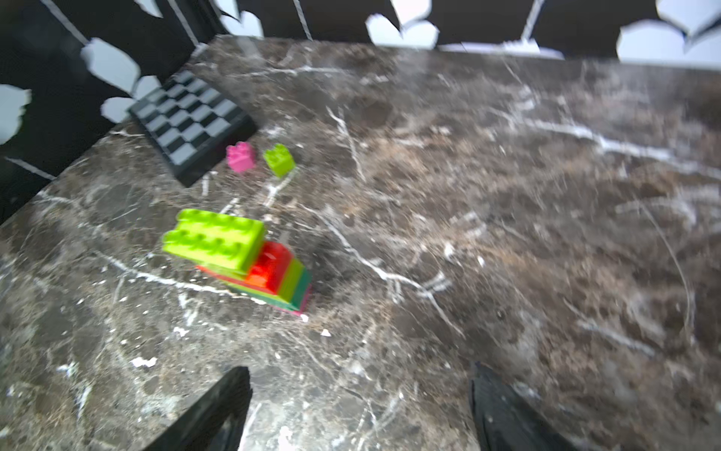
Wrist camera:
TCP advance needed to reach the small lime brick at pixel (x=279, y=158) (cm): 29.0
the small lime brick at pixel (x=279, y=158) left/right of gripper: left
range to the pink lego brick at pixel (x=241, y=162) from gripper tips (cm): 35.6
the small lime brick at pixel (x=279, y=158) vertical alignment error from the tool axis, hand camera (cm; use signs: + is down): -1.7
